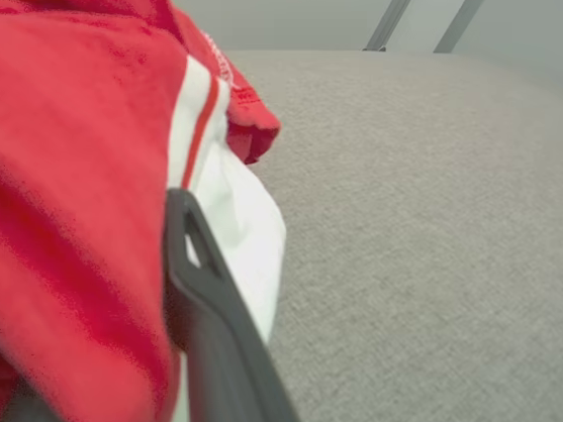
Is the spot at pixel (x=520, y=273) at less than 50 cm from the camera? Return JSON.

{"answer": true}

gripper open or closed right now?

Can't tell, only one finger is clearly visible

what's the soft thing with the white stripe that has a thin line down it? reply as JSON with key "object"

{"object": "garment"}

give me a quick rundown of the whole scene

A bunched red and white garment fills the left side, with a dark gripper finger up against it. A grey, woven-looking surface takes up most of the rest. There's a pale background at the top with a couple of grey strips near the upper right.

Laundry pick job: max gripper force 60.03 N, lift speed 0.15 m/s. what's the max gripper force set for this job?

The max gripper force is 60.03 N.

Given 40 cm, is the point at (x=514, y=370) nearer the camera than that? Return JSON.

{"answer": true}

